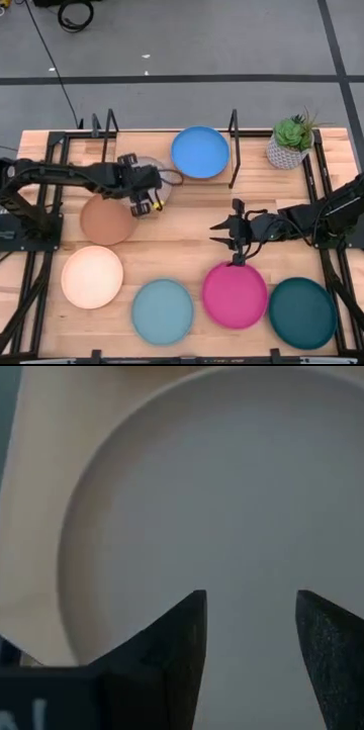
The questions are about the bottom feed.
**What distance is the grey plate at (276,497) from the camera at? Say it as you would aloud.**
Eight inches

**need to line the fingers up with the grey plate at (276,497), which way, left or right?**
Right

